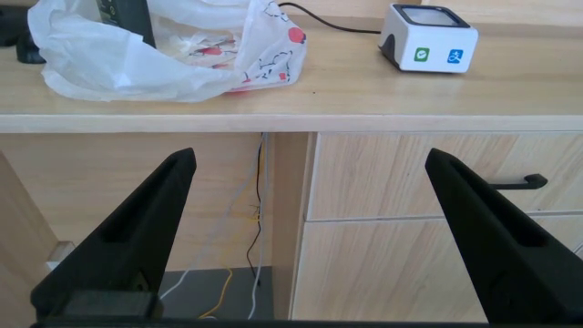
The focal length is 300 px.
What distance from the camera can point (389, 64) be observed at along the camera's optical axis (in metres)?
0.401

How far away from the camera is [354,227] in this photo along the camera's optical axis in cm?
40.2

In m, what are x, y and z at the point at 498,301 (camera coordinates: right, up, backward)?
(0.059, -0.037, -0.083)

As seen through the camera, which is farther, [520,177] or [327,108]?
[520,177]

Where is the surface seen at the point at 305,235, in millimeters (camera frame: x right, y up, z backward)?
(20, -88, -403)

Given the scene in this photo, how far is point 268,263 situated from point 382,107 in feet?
3.172

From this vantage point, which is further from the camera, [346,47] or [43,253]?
[43,253]

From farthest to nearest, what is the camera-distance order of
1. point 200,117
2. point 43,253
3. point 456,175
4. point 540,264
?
point 43,253 > point 200,117 > point 456,175 > point 540,264

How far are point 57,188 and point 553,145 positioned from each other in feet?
3.733

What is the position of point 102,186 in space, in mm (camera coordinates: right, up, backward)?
(-563, -47, -886)

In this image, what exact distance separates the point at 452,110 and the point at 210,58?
0.273 m

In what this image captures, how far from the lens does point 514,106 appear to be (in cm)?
33.0

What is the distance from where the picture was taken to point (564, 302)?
0.210ft

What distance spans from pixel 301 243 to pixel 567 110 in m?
0.348

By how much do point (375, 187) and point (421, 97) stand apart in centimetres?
11.4

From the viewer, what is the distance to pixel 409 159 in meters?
0.335

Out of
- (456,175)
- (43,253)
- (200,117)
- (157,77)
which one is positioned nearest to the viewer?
(456,175)

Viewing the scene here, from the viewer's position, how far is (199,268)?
116.9cm

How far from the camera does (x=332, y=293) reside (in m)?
0.493

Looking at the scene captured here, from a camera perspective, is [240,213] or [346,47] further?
[240,213]

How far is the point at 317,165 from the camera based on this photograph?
0.327 metres

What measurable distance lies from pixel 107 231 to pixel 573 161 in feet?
1.613

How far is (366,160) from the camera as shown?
0.330m
